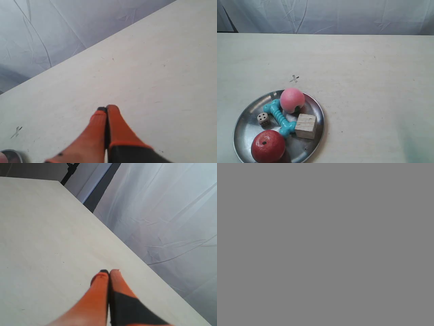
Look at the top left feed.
Prompt: How far must the arm move sideways so the gripper is aligned with the plate at (12,155)? Report lengths in inches. Return JSON. Count left as positive.
Response: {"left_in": 9}

Prompt: wrist view, how much up or down to line the jaws with the plate at (12,155)? Report lengths in inches. Return JSON. Use signs: + is up.
Response: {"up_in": -11}

Prompt: Would the hand remain short of the plate at (12,155) following a 7.2 in forward move along its axis? Return JSON.
Response: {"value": true}

